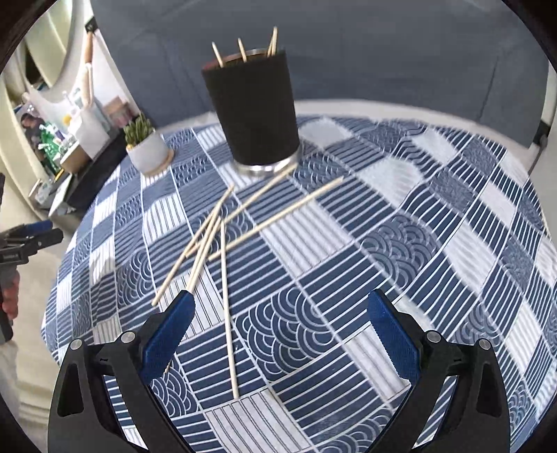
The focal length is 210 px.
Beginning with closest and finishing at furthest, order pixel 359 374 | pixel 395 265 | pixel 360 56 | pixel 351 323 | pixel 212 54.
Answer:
1. pixel 359 374
2. pixel 351 323
3. pixel 395 265
4. pixel 360 56
5. pixel 212 54

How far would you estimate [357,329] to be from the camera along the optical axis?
167mm

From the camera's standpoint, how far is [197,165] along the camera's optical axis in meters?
0.346

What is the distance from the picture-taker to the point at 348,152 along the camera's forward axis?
0.295 metres

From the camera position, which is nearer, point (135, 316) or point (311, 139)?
point (135, 316)

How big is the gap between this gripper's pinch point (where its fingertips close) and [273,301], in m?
0.074

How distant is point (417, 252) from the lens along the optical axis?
192 mm

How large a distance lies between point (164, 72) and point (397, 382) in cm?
69.8

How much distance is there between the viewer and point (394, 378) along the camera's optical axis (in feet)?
0.436

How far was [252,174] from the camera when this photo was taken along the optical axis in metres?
0.299

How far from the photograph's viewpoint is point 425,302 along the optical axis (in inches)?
6.40

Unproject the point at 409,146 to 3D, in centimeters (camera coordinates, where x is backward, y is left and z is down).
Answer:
(-28.1, -21.6, -14.0)

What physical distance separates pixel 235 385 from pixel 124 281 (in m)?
0.206

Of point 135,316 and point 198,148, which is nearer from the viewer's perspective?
point 135,316

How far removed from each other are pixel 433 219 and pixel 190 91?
0.567 m

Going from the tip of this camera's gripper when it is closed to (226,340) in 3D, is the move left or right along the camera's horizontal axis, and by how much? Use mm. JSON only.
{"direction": "left", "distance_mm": 50}

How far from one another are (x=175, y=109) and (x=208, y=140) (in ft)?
0.728

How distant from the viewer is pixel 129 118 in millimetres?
461

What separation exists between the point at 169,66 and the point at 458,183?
0.638m

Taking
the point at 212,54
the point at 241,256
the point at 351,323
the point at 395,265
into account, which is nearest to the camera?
the point at 351,323

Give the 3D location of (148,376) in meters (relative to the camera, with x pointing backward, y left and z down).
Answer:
(-0.054, 0.047, 0.052)

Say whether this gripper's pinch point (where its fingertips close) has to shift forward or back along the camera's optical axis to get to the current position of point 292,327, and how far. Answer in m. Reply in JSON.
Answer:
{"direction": "forward", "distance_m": 0.050}

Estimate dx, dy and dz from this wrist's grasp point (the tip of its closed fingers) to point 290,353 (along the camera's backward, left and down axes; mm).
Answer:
(-37, -10, 69)

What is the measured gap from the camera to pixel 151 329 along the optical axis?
0.070 metres

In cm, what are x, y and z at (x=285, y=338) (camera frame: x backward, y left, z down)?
(-17.5, -0.7, 9.5)

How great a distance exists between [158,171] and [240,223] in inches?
9.50

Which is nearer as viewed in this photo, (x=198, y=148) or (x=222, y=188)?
(x=222, y=188)
